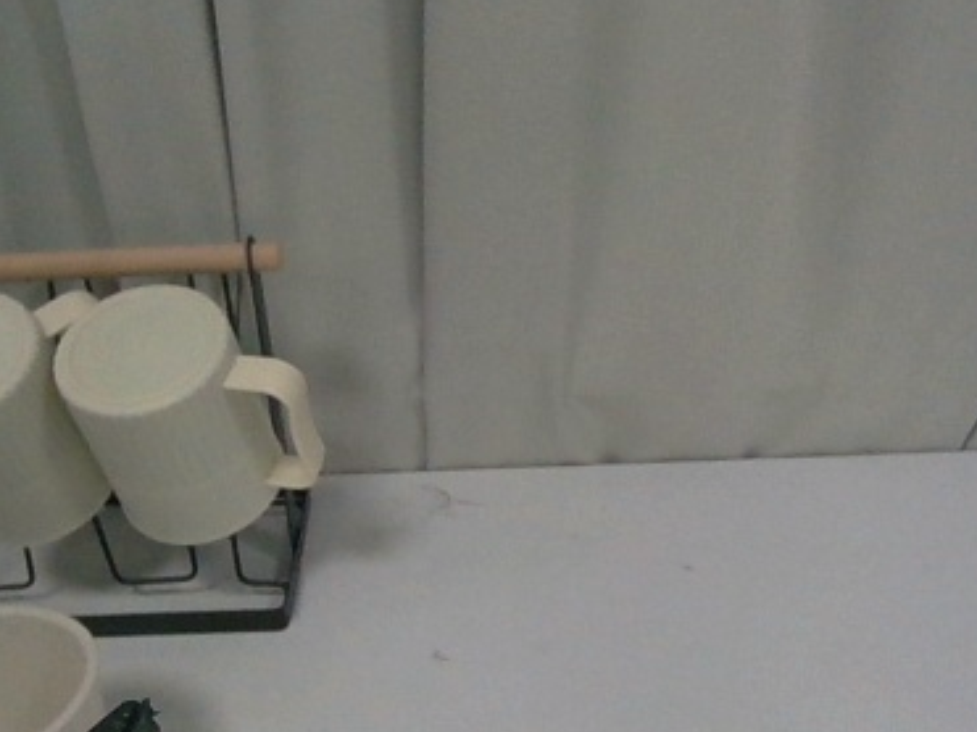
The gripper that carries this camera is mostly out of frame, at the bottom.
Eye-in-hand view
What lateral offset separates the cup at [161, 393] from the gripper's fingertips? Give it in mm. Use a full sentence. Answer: To line the gripper up with the cup at [161, 393], it needs to move 129 mm to the left.
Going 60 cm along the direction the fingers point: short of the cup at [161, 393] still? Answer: No.
